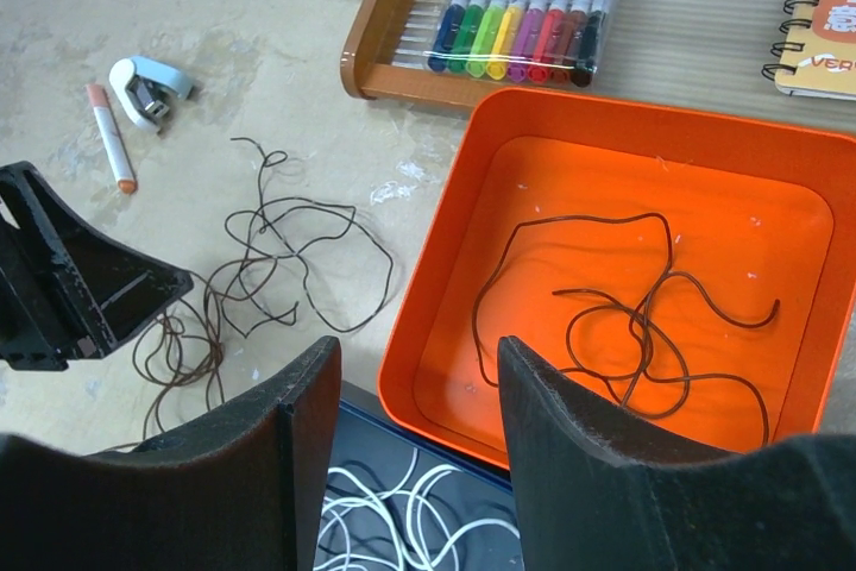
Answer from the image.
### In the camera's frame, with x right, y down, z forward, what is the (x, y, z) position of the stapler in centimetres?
(-22.9, -17.6, 42.2)

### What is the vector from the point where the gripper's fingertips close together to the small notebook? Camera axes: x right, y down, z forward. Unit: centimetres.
(20.4, -13.1, 9.5)

